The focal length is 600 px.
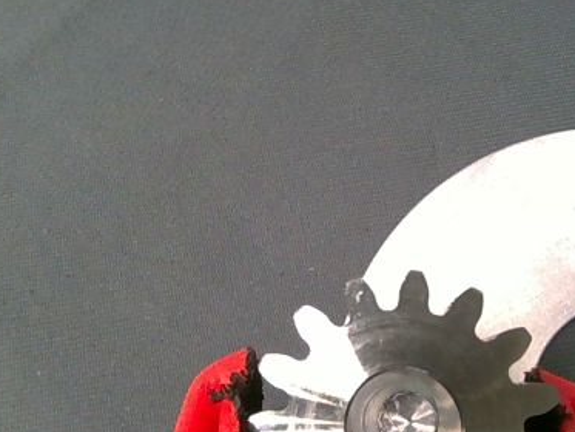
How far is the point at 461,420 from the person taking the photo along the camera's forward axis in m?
0.073

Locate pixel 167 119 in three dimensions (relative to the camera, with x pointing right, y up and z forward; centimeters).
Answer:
(-3.1, 2.5, 16.0)

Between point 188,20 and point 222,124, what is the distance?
0.034m

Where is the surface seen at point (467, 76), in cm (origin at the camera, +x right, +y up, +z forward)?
(4.7, 3.6, 15.4)

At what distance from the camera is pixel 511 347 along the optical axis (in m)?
0.078

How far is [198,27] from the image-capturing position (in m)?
0.168

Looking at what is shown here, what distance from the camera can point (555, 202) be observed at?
133mm

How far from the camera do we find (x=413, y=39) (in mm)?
159

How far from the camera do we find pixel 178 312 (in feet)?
0.471

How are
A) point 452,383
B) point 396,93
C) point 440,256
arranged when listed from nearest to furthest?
point 452,383
point 440,256
point 396,93

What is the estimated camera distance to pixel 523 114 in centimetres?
14.8

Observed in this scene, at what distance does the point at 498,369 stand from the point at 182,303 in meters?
0.086

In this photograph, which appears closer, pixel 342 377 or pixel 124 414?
pixel 342 377

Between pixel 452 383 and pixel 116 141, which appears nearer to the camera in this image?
pixel 452 383

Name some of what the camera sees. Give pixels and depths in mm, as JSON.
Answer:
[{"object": "gear", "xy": [406, 429], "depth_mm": 73}]

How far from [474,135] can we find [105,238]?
9.5 centimetres

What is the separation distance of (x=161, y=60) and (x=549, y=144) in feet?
0.337

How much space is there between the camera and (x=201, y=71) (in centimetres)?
16.3
